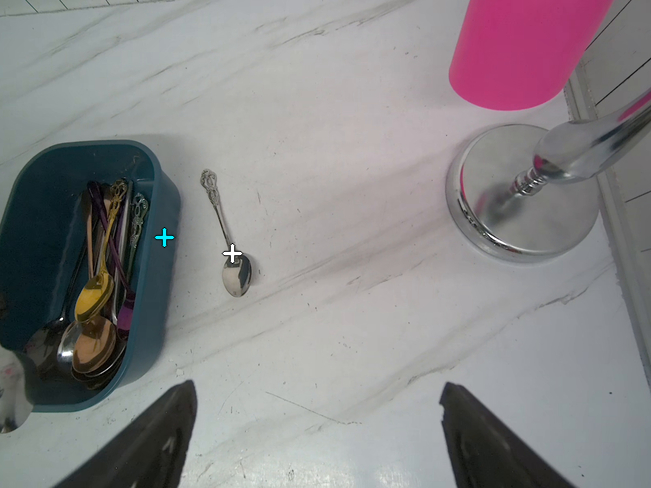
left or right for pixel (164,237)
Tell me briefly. Left, judging by the image.
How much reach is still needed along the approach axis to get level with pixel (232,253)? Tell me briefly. Looks like 21.2 cm.
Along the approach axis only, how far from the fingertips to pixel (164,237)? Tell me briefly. Close to 20.1 cm.
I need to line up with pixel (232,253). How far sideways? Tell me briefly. Roughly 9.9 cm to the left.
